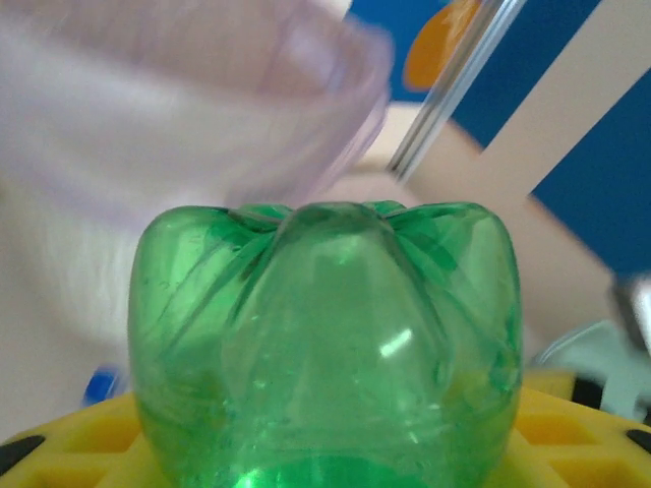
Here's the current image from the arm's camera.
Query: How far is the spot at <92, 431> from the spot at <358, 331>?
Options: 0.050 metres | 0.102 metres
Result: 0.050 metres
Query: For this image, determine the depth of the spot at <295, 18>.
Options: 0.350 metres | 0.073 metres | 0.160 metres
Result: 0.350 metres
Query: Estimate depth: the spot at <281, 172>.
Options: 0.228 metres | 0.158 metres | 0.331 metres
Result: 0.228 metres
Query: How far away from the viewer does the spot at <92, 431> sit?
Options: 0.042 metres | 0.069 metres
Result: 0.069 metres
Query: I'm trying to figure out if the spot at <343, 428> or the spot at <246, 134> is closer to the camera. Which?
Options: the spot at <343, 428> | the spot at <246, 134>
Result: the spot at <343, 428>
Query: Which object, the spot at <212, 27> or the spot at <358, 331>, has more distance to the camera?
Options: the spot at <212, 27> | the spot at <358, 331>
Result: the spot at <212, 27>
